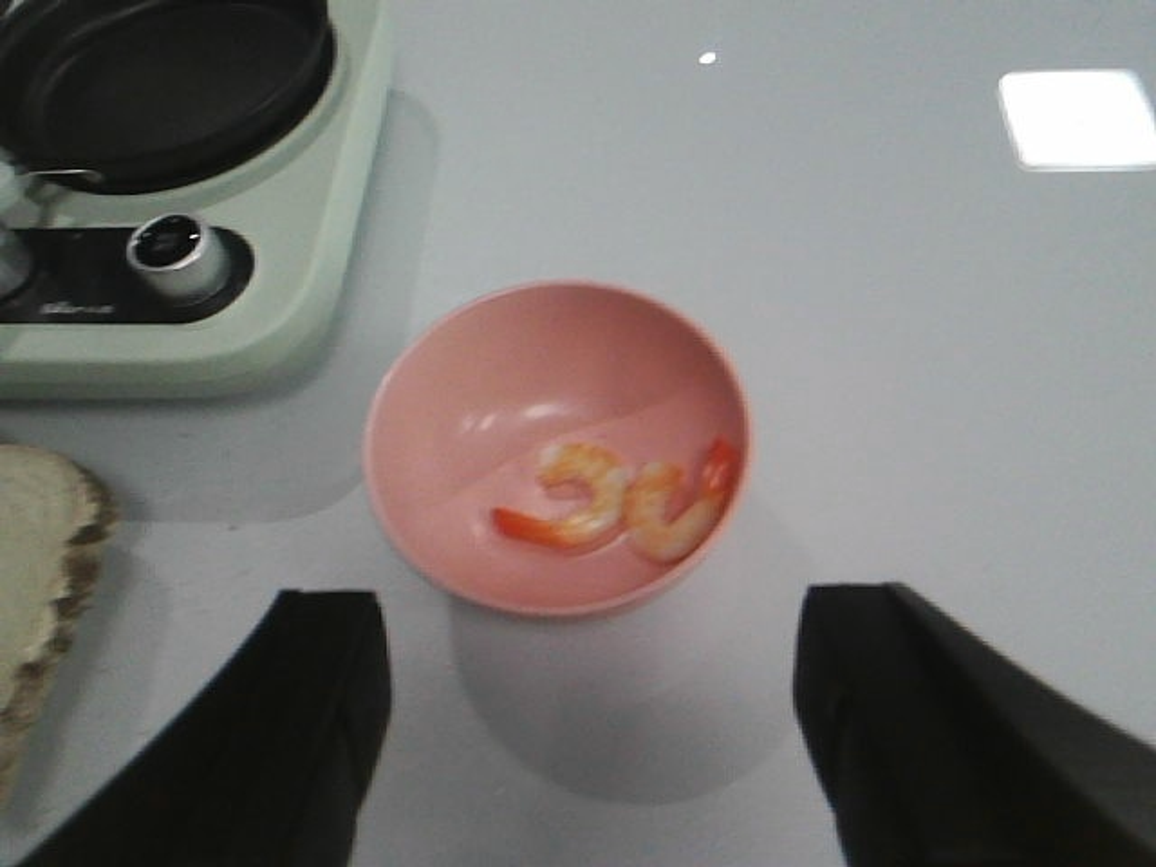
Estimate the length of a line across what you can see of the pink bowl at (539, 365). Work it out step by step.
Real size ≈ 13.1 cm
Opposite edges: (363, 448), (748, 448)
Apparent size = 748 - 363 = 385 px
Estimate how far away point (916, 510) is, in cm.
33.9
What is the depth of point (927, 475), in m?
0.347
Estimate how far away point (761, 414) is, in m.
0.369
